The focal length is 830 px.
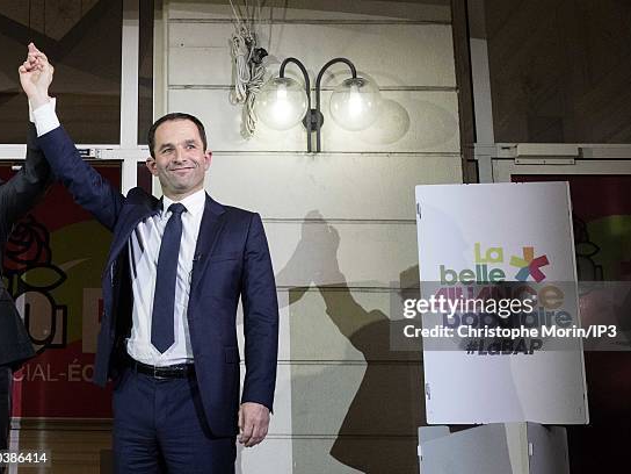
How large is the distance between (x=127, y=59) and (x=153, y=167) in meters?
1.19

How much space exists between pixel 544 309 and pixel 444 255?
0.37 m

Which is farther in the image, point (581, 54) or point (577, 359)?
point (581, 54)

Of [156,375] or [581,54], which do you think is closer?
[156,375]

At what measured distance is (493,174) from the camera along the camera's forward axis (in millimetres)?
3304

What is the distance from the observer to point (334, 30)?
3269 millimetres

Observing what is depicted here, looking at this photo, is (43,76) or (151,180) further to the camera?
(151,180)

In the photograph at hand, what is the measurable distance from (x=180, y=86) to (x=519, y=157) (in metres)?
1.37

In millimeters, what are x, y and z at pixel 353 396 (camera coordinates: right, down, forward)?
(137, 580, 3008)

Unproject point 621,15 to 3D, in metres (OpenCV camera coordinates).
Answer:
(1.28, -0.93, 3.46)

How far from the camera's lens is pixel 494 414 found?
8.51ft

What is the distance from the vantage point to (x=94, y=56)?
10.9 feet

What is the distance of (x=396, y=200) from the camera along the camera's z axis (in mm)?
3155

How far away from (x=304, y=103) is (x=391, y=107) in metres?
0.34

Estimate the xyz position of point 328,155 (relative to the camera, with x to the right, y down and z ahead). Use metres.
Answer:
(0.05, -0.31, 3.16)

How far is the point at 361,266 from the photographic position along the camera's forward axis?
309cm

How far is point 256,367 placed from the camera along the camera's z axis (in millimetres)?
2063

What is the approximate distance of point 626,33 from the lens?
346 cm

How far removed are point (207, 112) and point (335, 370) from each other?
109 centimetres

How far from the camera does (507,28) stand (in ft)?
11.2

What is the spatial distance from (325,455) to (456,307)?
74 centimetres

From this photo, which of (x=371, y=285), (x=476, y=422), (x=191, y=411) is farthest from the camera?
(x=371, y=285)

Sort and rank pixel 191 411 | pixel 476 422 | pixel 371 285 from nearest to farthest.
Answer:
pixel 191 411, pixel 476 422, pixel 371 285
